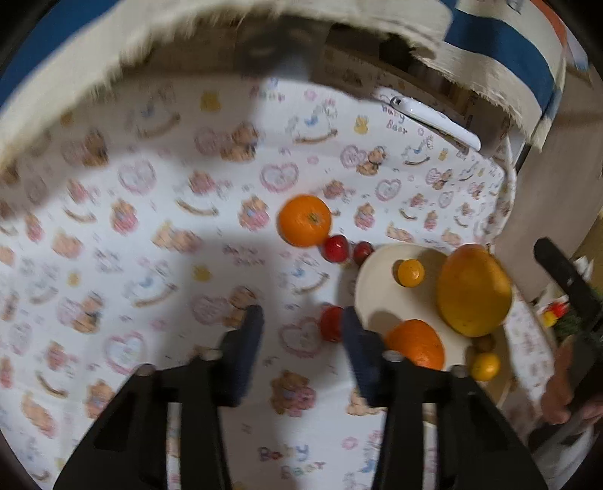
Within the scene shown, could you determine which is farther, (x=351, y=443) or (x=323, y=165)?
(x=323, y=165)

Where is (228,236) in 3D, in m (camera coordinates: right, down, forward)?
(-0.068, -0.015, 0.211)

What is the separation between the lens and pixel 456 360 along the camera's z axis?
16.3cm

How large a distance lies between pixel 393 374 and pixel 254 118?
18.4 centimetres

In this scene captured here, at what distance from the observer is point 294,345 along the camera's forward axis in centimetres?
15.6

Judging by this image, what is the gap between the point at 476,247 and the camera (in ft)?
0.55

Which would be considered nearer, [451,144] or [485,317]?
[485,317]

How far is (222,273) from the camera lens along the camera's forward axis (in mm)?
185

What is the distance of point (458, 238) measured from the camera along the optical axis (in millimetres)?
332

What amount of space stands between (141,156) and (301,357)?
200mm

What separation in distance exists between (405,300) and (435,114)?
0.20 m

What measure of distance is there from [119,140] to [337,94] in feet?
0.61

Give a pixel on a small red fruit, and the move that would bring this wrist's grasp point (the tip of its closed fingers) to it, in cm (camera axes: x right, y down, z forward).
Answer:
(331,323), offset (2.2, 1.6, 2.7)

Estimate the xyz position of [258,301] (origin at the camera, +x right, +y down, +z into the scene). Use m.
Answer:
(-0.032, 0.039, 0.175)

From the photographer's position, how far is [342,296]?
0.20 metres

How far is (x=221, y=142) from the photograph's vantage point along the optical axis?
16.4 centimetres

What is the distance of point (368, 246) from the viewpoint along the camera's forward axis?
0.720ft

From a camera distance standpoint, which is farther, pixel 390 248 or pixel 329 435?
pixel 390 248
